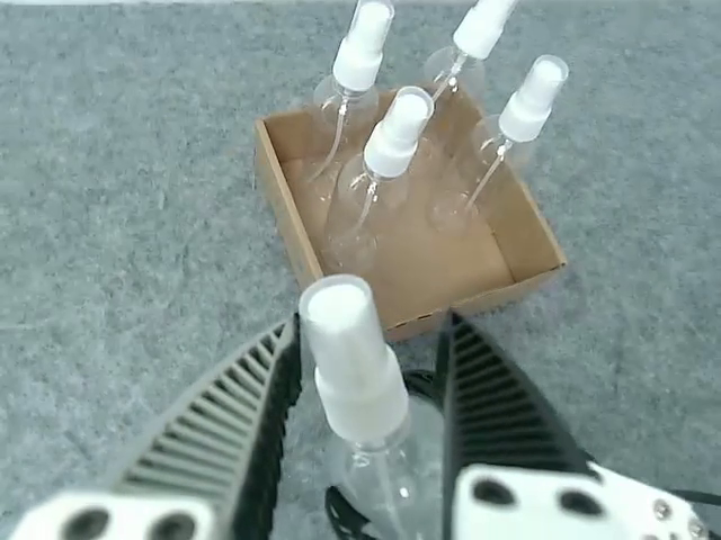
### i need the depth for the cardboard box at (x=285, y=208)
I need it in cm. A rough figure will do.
35 centimetres

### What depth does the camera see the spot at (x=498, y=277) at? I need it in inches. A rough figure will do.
15 inches

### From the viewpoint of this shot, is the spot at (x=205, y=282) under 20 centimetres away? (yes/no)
no

